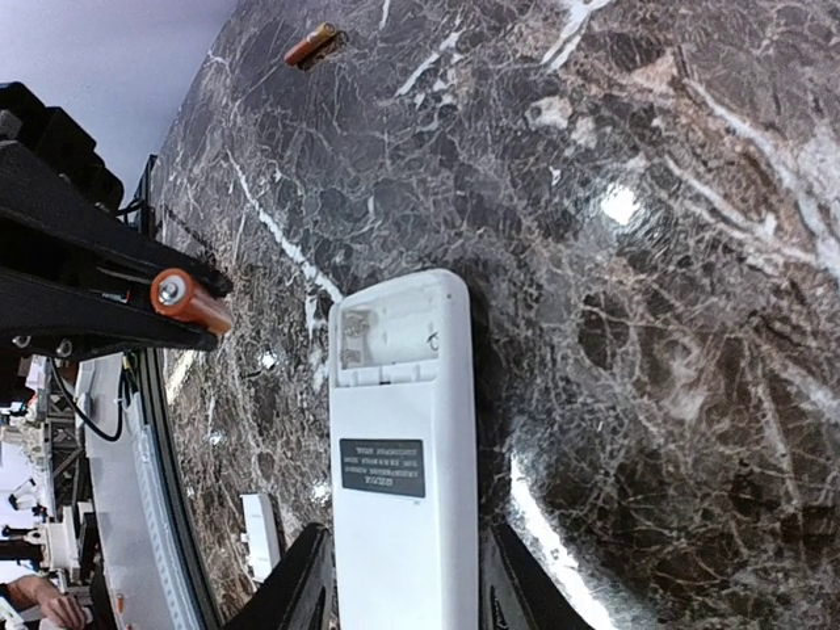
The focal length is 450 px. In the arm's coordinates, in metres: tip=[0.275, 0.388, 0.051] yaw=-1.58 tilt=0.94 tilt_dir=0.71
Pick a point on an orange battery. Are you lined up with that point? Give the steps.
Orange battery: pixel (179, 298)
Where the gripper would land if it went straight down: (477, 521)
Error right in the image ≈ -0.024 m
Error up in the image ≈ 0.054 m
Image right, in the arm's axes = (cos(yaw), sin(yaw)) = (cos(-1.58), sin(-1.58)) = (-0.009, -1.000)
Image up, in the arm's axes = (-sin(yaw), cos(yaw)) = (1.000, -0.009)
Move = error right × image right + error up × image up = -0.024 × (-0.009, -1.000) + 0.054 × (1.000, -0.009) = (0.054, 0.024) m
New position = tip + move = (0.275, 0.388) + (0.054, 0.024) = (0.329, 0.412) m
Length of the move = √(0.054² + 0.024²) = 0.059 m
Lined up (within 0.02 m)? 0.059 ≥ 0.02, so no
